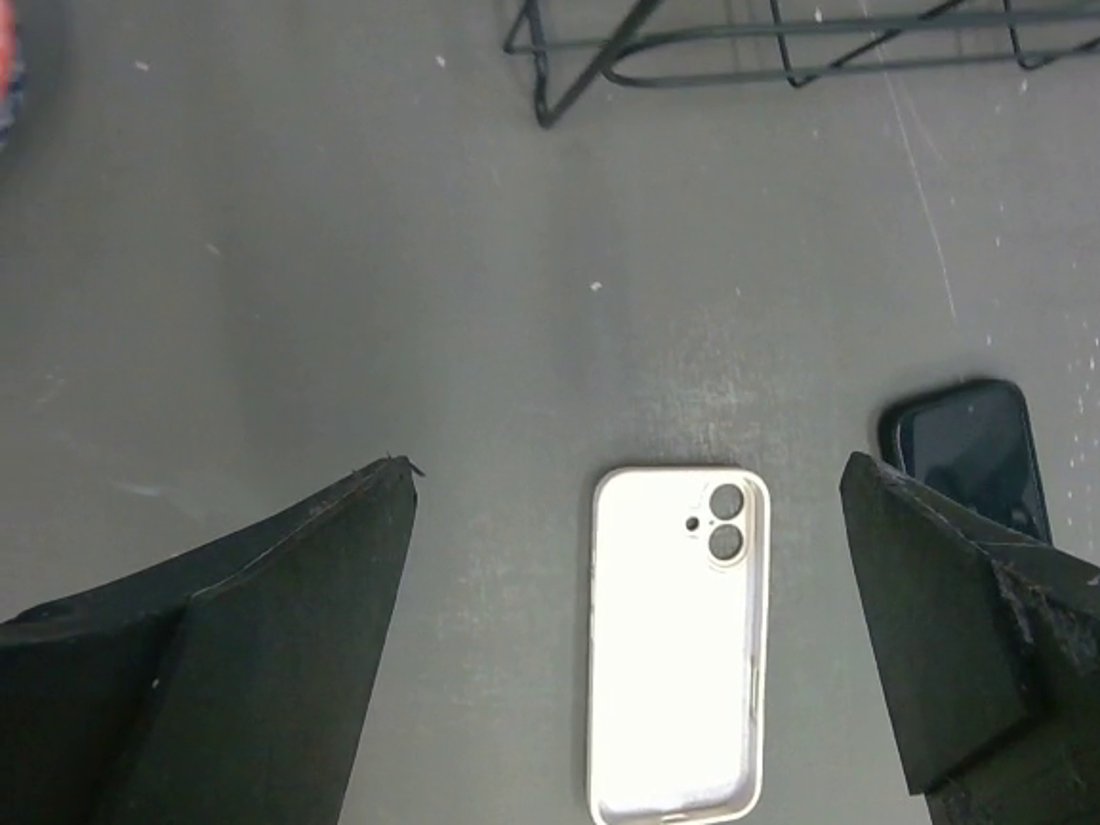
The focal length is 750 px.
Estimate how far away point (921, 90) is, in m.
0.347
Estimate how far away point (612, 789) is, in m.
0.315
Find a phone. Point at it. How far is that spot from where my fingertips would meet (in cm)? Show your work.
Where the fingertips would meet: at (624, 476), depth: about 14.9 cm
Phone: at (679, 532), depth: about 31.9 cm
Ahead = object depth - fingertip depth = 31.9 - 14.9 = 17.0 cm
Right of the fingertips: about 2.5 cm
Down from the fingertips: about 4.6 cm
Straight-line distance = sqrt(ahead^2 + right^2 + down^2) = sqrt(17.0^2 + 2.5^2 + 4.6^2) = 17.8 cm
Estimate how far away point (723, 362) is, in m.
0.324
